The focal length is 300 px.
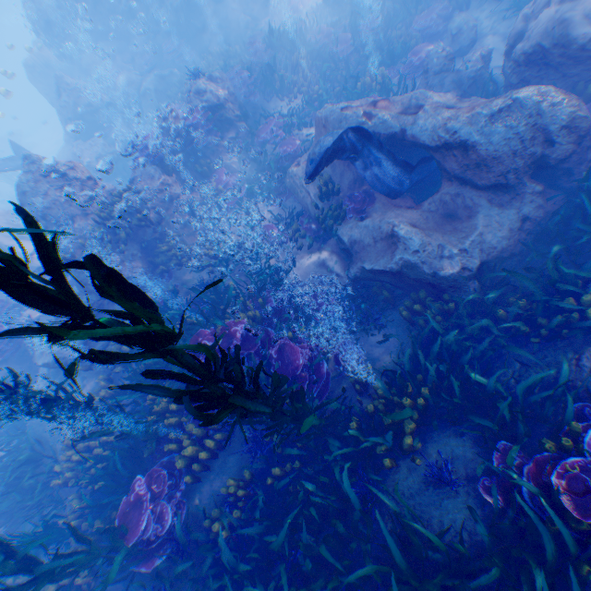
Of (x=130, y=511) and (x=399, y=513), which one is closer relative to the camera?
(x=399, y=513)

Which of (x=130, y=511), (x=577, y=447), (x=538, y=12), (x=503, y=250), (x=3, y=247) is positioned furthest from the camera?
(x=3, y=247)

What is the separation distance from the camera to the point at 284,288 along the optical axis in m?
8.18

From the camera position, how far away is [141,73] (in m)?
19.4

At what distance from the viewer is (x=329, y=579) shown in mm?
4250

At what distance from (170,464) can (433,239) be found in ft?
24.4

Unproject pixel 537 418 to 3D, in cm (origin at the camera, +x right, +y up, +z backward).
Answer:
(372, -189, -453)

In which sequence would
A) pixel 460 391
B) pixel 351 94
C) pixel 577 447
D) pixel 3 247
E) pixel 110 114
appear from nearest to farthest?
pixel 577 447 → pixel 460 391 → pixel 351 94 → pixel 3 247 → pixel 110 114

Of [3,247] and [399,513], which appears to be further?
[3,247]

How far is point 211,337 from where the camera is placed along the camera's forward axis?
6.53 meters

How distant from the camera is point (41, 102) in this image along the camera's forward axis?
79.2 metres

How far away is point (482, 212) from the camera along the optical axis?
249 inches

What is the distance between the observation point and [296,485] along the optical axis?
558 cm

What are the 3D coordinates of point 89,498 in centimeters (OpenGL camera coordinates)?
(-463, -455, -663)

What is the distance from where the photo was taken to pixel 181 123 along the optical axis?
977 cm

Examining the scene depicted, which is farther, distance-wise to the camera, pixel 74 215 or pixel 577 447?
pixel 74 215

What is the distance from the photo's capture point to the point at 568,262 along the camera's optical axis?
600 centimetres

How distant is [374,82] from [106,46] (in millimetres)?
20232

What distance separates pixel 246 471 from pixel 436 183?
8239 millimetres

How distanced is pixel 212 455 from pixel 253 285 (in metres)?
4.64

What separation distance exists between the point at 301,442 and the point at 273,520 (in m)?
1.34

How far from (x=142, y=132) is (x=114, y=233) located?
13.6 m

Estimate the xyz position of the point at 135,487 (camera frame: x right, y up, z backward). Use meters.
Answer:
(-3.22, -3.85, -5.94)
